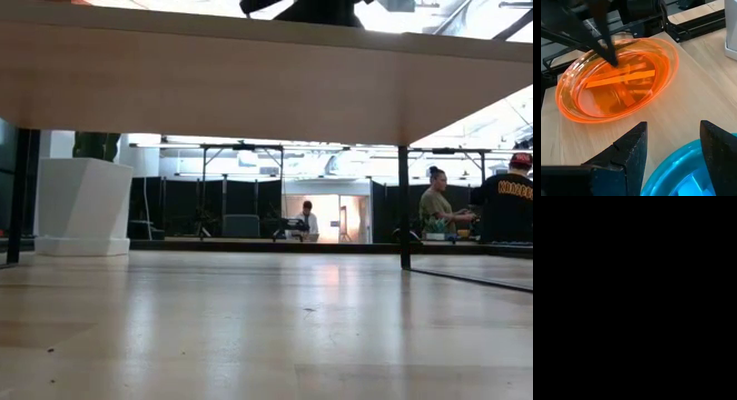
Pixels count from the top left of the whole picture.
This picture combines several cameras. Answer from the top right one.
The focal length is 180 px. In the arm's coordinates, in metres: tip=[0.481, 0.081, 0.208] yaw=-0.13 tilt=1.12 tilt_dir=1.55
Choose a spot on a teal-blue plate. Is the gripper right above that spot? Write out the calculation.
Teal-blue plate: at (690, 170)
Where the gripper would land: (683, 159)
Gap right in the picture: about 0.004 m
Gap up in the picture: about -0.006 m
Picture right, in the arm's axes = (cos(yaw), sin(yaw)) = (cos(-0.13), sin(-0.13)) = (0.992, -0.130)
Picture up, in the arm's axes = (-sin(yaw), cos(yaw)) = (0.130, 0.992)
Move = gap right * picture right + gap up * picture up = 0.004 * (0.992, -0.130) + (-0.006) * (0.130, 0.992) = (0.003, -0.006) m
Goal = tip + move = (0.481, 0.081) + (0.003, -0.006) = (0.484, 0.075) m
Distance to move = sqrt(0.003^2 + (-0.006)^2) = 0.007 m
Lined up (within 0.02 m)? 0.007 < 0.02, so yes
